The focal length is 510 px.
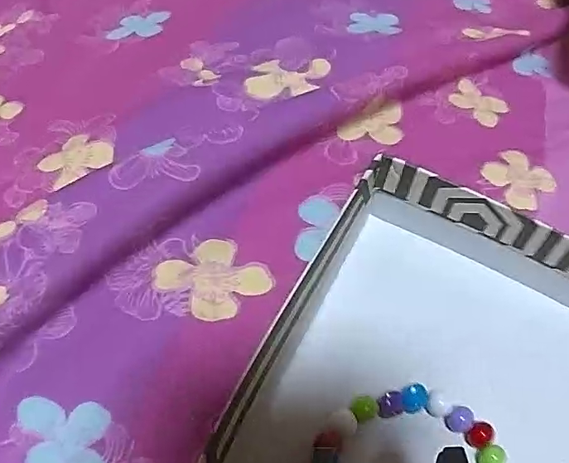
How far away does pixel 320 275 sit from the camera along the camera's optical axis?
0.586ft

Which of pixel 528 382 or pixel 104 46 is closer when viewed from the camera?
pixel 528 382

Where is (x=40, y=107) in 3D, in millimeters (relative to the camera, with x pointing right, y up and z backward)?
(-140, 75, -262)

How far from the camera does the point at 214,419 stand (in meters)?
0.164

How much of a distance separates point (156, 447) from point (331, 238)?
0.305 feet

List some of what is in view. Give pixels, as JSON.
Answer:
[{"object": "multicoloured bead bracelet", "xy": [437, 406]}]

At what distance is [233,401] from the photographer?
0.132m

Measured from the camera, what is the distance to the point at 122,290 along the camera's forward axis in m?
0.192

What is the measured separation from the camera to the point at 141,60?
0.947 feet

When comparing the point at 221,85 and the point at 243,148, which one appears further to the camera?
the point at 221,85

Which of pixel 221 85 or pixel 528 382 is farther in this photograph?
pixel 221 85

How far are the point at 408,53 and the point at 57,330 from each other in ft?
0.777

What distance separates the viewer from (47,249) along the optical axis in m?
0.184

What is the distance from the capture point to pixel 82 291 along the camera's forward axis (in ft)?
0.619

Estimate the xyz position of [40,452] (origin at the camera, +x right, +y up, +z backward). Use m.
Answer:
(-0.090, -0.071, -0.153)

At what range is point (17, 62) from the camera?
0.949ft

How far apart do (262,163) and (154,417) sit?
114 mm

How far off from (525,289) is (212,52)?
0.219 metres
